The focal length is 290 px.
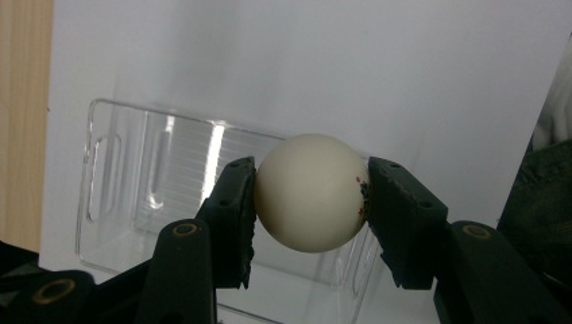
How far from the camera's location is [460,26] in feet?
0.871

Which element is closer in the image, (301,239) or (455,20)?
(301,239)

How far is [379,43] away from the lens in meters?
0.278

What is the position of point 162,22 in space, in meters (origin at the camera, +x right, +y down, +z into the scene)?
(-0.129, -0.146, 0.304)

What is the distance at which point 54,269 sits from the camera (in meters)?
0.386

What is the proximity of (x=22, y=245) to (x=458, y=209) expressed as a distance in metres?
0.559

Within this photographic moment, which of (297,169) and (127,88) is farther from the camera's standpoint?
(127,88)

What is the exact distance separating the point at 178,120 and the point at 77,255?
22.8 cm

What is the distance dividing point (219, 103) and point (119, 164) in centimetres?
14.3

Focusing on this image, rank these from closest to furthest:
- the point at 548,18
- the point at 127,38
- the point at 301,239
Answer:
the point at 301,239
the point at 548,18
the point at 127,38

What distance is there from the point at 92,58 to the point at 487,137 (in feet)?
1.383

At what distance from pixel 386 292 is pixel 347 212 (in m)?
0.293

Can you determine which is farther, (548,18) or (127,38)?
(127,38)

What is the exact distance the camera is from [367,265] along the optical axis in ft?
1.053

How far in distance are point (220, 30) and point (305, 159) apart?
26.4 centimetres

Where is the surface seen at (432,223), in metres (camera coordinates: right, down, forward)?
(0.031, 0.013, 0.063)

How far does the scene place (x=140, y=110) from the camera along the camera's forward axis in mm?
324

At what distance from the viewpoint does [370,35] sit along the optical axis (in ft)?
0.910

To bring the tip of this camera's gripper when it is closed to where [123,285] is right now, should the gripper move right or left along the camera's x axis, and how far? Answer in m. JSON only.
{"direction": "left", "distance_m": 0.041}

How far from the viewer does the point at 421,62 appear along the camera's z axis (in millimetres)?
276

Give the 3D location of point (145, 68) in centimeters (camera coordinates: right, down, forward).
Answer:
(-15.3, -10.2, 31.6)

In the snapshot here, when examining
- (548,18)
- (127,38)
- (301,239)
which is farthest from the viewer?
(127,38)

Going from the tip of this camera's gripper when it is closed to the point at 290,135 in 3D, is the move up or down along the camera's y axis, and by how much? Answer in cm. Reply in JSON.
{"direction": "up", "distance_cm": 3.5}

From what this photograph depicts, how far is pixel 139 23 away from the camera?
30.8cm

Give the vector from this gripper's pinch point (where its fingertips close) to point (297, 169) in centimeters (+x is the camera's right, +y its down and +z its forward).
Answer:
(-0.6, -0.5, -3.3)

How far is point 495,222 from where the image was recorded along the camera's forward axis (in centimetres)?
29.4

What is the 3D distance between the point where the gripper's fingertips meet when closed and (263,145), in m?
0.202
